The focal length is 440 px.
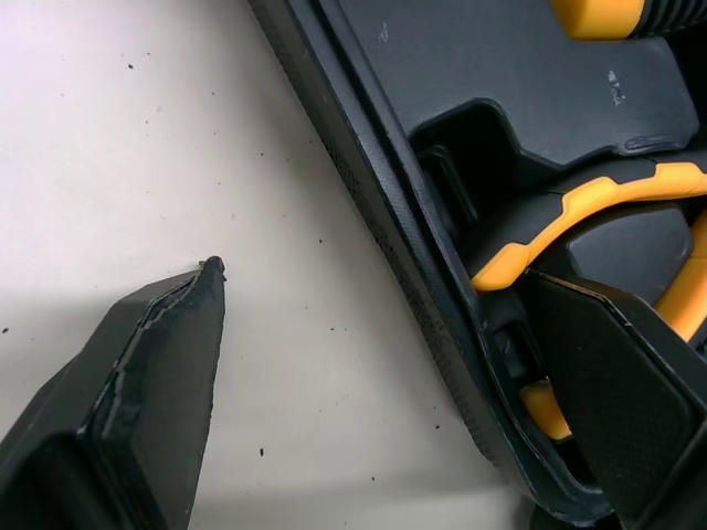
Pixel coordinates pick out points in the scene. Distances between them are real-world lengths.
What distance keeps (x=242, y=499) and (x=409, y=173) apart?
0.261ft

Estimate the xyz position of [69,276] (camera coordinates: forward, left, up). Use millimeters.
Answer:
(89, 59, -3)

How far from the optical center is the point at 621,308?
69 mm

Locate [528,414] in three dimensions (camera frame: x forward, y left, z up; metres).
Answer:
(0.084, -0.034, -0.029)

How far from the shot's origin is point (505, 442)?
3.26 inches

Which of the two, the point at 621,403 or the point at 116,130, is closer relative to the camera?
the point at 621,403

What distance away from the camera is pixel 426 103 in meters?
0.08

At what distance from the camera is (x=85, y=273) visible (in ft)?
0.29

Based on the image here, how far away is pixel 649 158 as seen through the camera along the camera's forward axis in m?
0.10

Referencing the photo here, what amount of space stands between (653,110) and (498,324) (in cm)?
6.1

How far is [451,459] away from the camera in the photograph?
4.46 inches

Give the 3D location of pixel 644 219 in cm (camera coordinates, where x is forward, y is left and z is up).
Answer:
(9.7, -6.5, 1.0)

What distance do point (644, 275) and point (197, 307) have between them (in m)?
0.10

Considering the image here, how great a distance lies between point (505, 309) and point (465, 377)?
2.1cm

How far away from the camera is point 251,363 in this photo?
9.8 cm

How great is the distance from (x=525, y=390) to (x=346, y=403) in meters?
0.04

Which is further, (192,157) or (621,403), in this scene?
(192,157)

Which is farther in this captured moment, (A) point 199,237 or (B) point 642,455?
(A) point 199,237

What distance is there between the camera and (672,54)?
0.10 metres

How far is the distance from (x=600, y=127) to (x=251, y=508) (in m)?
0.12

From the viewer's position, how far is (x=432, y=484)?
11.2 centimetres
